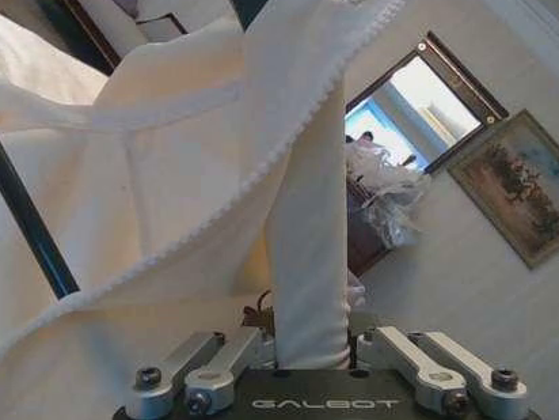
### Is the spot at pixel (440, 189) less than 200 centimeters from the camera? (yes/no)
no

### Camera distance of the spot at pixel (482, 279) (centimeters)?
331.6 centimeters

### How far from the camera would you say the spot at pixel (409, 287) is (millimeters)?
3410 millimeters

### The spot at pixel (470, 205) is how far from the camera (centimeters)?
336.6 centimeters

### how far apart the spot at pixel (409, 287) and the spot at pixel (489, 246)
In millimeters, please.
558 millimeters

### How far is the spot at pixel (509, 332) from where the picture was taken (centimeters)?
325.6 centimeters

